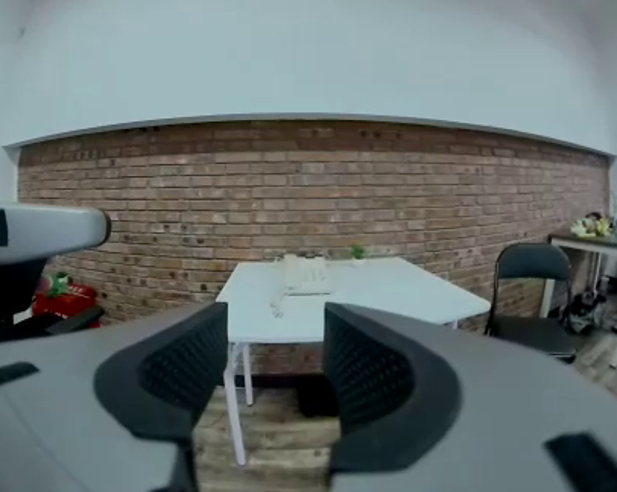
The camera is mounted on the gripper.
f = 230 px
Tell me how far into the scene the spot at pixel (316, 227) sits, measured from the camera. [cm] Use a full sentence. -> From the viewpoint of this photo, the spot at pixel (316, 227) is 108.2 centimeters away.
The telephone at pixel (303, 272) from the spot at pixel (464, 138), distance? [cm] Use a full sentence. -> In the real scene, the telephone at pixel (303, 272) and the spot at pixel (464, 138) are separated by 115.2 centimeters, point to point.
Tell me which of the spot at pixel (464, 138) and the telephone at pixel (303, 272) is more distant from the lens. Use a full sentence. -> Checking the spot at pixel (464, 138) against the telephone at pixel (303, 272), the farther from the camera turns out to be the spot at pixel (464, 138).
